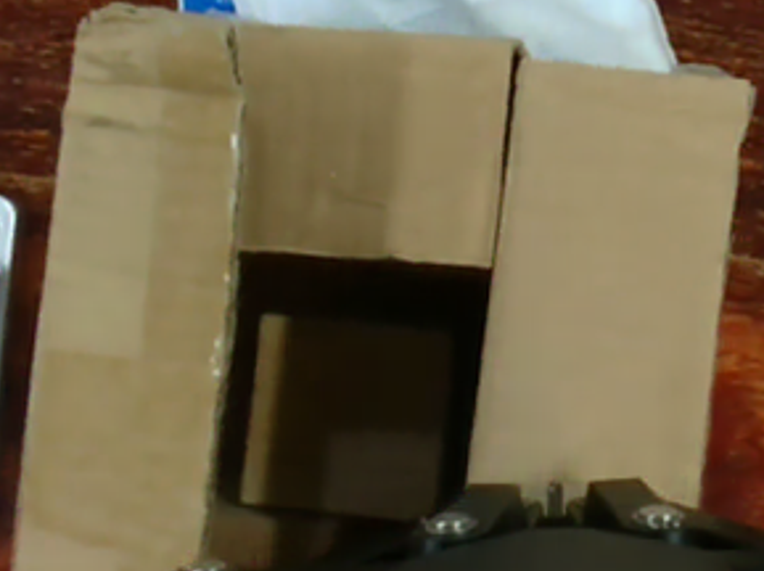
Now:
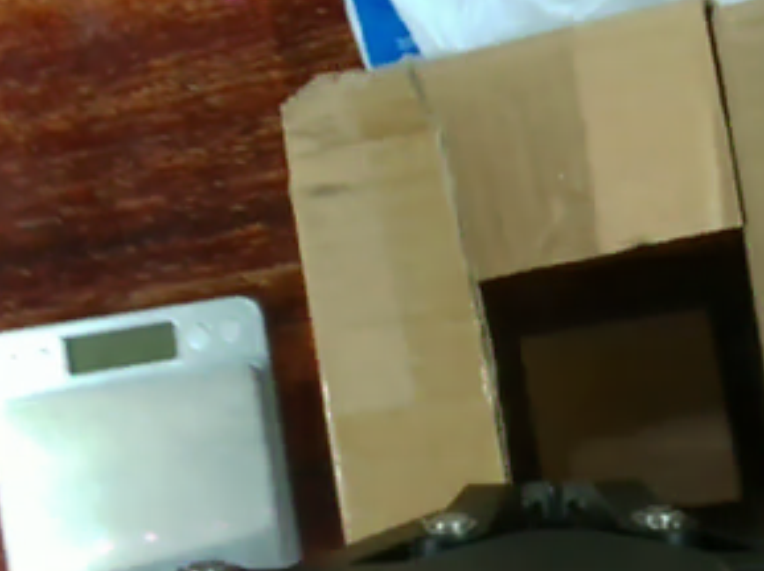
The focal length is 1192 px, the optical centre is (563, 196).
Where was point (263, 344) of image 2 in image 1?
[9, 250]
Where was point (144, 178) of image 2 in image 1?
out of view
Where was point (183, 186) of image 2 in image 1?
out of view
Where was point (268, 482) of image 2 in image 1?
out of view
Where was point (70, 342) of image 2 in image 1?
out of view
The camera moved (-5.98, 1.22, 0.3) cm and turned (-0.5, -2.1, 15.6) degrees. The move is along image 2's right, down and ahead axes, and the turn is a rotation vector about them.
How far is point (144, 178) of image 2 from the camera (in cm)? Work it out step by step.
In image 1: out of view, so can't triangulate
Depth by eye ≈ 44.7 cm
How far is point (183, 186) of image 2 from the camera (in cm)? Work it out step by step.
In image 1: out of view, so can't triangulate
Depth by eye ≈ 44.6 cm
